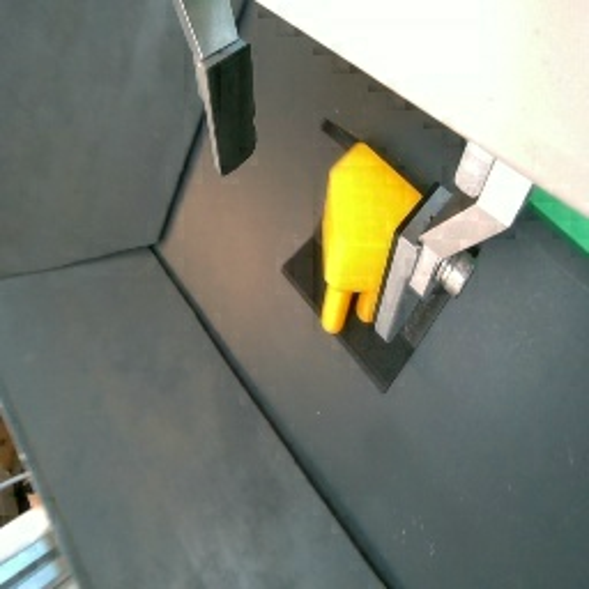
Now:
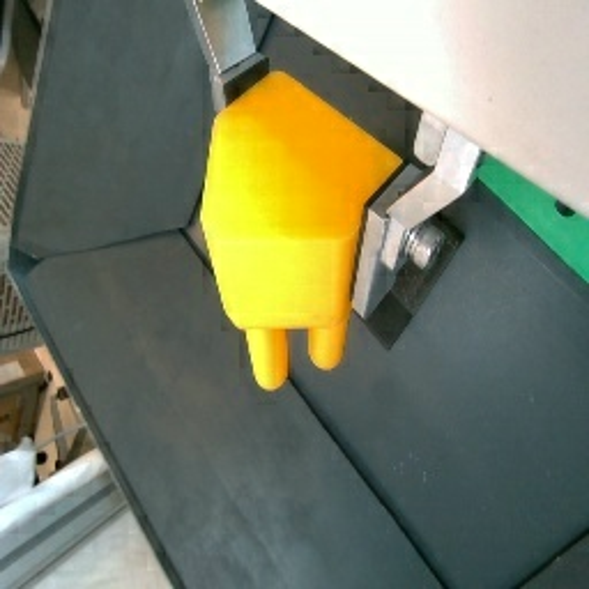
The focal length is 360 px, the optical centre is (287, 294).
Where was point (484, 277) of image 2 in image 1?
[505, 301]
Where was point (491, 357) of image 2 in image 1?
[515, 404]
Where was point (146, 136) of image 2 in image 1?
[106, 140]
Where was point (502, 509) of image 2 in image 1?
out of view
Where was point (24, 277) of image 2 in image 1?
out of view
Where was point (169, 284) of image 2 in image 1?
[134, 308]
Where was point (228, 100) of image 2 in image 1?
moved
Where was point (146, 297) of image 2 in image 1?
[107, 324]
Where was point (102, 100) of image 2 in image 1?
[54, 98]
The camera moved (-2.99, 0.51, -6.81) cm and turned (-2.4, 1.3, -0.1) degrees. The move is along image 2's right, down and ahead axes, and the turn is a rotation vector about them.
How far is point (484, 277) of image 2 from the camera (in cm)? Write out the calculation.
Same point in image 1: (505, 301)
Lens distortion: small
Corrected for the turn = (505, 301) rotated by (2.4, -1.3, 0.1) degrees = (494, 286)
Disparity in x = 494 - 484 = 10 px
Pixels from centre = 494 - 287 = 207 px
Depth = (focal length * move right - pixels from centre * move ahead) / disparity = (360 * (-2.99) - 207 * (-6.81)) / 10 = (-1076.4 - (-1409.67)) / 10 = 333.27 / 10 = 33.3 cm
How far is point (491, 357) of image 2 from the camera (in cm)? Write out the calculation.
Same point in image 1: (515, 404)
Lens distortion: small, but non-square pixels can throw off triangulation
Estimated depth: about 34.3 cm
